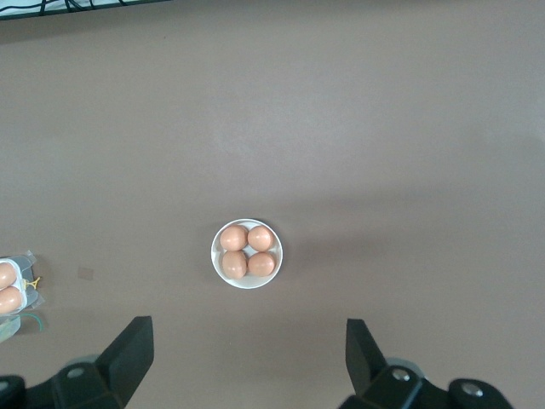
the egg located at (261, 263) camera depth ... 54.9 cm.
the egg located at (261, 263) measured width ... 4.7 cm.
